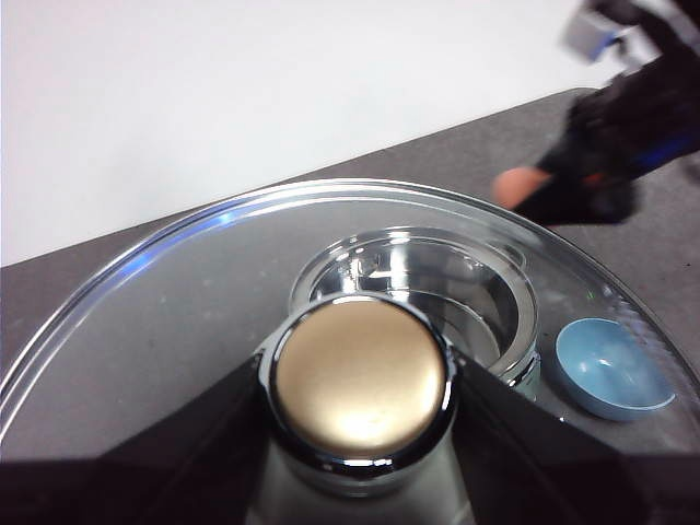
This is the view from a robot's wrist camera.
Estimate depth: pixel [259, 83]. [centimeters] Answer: about 81.3 cm
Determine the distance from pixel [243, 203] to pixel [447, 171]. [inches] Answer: about 29.3 in
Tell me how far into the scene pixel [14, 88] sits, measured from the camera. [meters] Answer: about 0.664 m
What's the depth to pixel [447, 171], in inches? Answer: about 35.6 in
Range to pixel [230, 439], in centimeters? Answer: about 9.4 cm
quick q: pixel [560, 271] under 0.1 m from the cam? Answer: no
